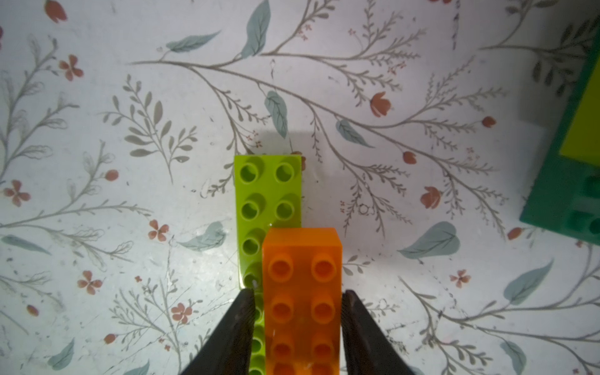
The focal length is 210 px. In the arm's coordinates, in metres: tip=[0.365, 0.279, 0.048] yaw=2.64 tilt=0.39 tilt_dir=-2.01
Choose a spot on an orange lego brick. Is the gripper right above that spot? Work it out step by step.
Orange lego brick: at (301, 252)
Spot straight below the gripper: (299, 303)
Offset right in the image ~ 0.000 m
Offset up in the image ~ 0.027 m
Image right, in the arm's axes = (cos(yaw), sin(yaw)) = (cos(2.64), sin(2.64)) = (-0.877, 0.481)
Image up, in the arm's axes = (-sin(yaw), cos(yaw)) = (-0.481, -0.877)
Move = offset right * image right + offset up * image up = 0.000 * (-0.877, 0.481) + 0.027 * (-0.481, -0.877) = (-0.013, -0.024) m
New position = tip + move = (0.365, 0.279) + (-0.013, -0.024) = (0.352, 0.255) m
Distance to move = sqrt((-0.013)**2 + (-0.024)**2) = 0.027 m
Lined up (within 0.02 m)? 0.027 >= 0.02, so no
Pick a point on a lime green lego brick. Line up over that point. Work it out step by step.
Lime green lego brick: at (267, 175)
Spot straight below the gripper: (299, 303)
Offset right in the image ~ -0.016 m
Offset up in the image ~ 0.054 m
Image right, in the arm's axes = (cos(yaw), sin(yaw)) = (cos(2.64), sin(2.64)) = (-0.877, 0.481)
Image up, in the arm's axes = (-sin(yaw), cos(yaw)) = (-0.481, -0.877)
Move = offset right * image right + offset up * image up = -0.016 * (-0.877, 0.481) + 0.054 * (-0.481, -0.877) = (-0.012, -0.055) m
New position = tip + move = (0.365, 0.279) + (-0.012, -0.055) = (0.353, 0.224) m
Distance to move = sqrt((-0.012)**2 + (-0.055)**2) = 0.056 m
Lined up already (within 0.02 m)? 0.056 >= 0.02, so no
